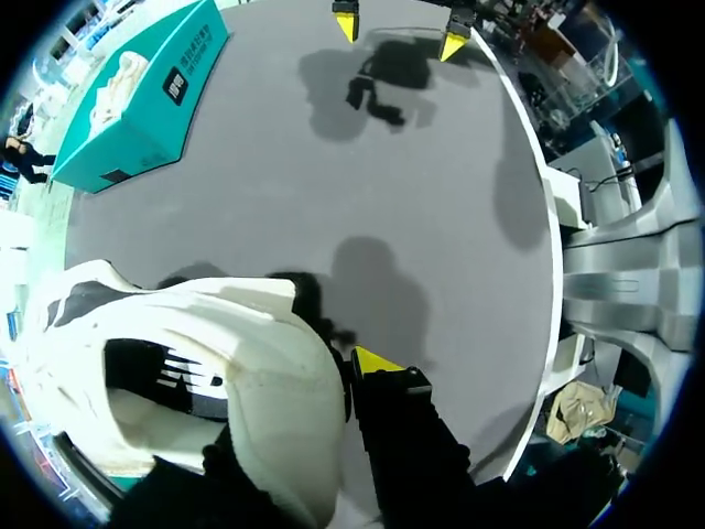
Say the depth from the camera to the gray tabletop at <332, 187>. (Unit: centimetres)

About 27.4cm.

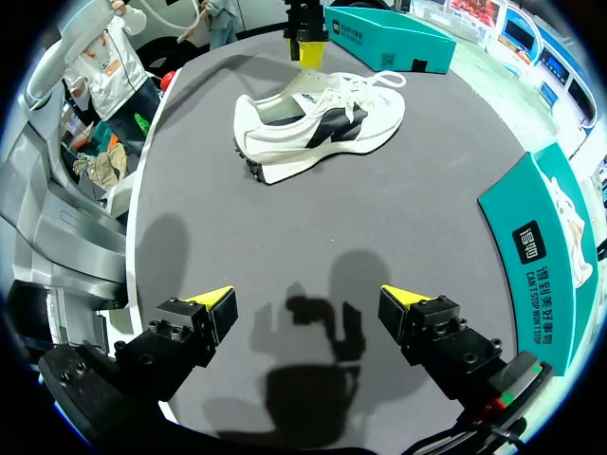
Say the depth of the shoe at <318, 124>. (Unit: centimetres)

About 22.8cm.

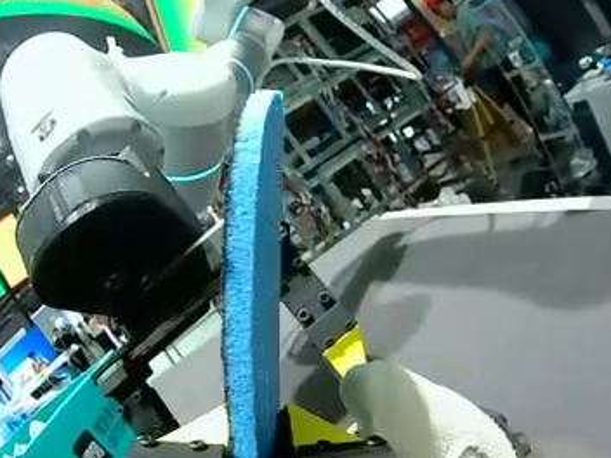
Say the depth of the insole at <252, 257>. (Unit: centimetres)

About 7.4cm.

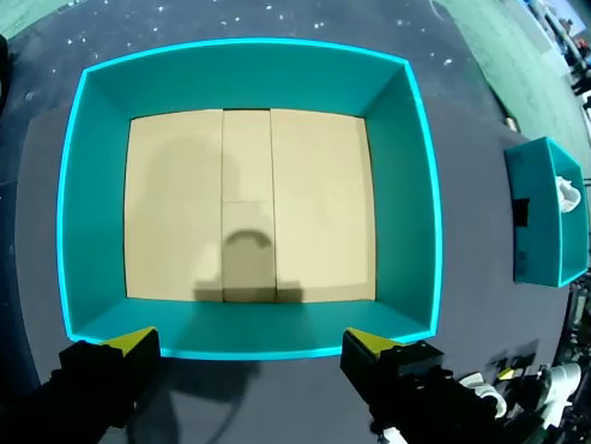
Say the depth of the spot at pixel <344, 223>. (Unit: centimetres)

About 34.3cm.

